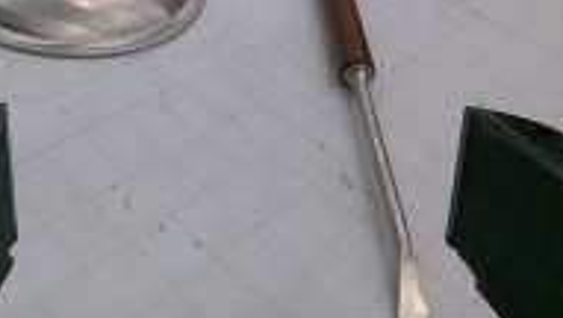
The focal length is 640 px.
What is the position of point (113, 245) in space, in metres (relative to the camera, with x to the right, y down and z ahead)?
(-0.059, 0.031, 0.221)

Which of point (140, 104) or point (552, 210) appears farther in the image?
point (140, 104)

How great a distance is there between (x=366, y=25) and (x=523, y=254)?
29.1 cm

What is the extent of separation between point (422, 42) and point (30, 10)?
8.42 inches

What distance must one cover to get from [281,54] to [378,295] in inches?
5.55

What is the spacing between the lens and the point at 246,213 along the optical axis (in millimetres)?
249

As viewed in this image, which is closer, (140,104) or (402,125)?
(140,104)

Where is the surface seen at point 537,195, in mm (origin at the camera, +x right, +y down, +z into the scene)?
(33, 5, 92)

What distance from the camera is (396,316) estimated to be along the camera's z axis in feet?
0.765

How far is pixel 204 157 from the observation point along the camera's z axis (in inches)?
10.40

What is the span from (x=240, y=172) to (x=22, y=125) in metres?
0.092

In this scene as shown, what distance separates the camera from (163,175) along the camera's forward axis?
25.1cm

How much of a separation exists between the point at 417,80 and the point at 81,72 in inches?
6.71

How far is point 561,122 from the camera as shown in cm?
34.5

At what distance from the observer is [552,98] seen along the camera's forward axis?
36.0 cm

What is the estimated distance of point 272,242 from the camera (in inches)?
9.50

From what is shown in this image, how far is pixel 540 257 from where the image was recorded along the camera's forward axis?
0.301 ft

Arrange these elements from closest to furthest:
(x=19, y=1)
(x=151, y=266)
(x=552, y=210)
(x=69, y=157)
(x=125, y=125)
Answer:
(x=552, y=210), (x=151, y=266), (x=69, y=157), (x=125, y=125), (x=19, y=1)

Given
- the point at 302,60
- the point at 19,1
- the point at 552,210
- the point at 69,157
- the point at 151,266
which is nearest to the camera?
the point at 552,210

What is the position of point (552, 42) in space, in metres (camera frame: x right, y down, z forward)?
(0.157, -0.070, 0.406)

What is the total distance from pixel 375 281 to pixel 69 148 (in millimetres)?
127

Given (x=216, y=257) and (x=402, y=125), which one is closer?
(x=216, y=257)

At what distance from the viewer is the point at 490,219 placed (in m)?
0.103
